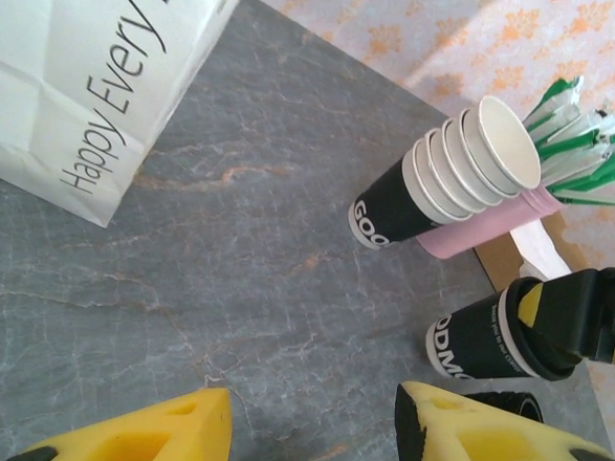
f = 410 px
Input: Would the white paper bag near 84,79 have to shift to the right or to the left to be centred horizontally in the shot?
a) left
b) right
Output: b
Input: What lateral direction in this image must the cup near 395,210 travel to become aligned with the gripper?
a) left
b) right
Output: a
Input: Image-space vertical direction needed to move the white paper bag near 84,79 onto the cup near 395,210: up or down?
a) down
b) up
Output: a
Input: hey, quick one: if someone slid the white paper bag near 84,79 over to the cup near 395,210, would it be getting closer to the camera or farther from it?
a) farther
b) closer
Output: a
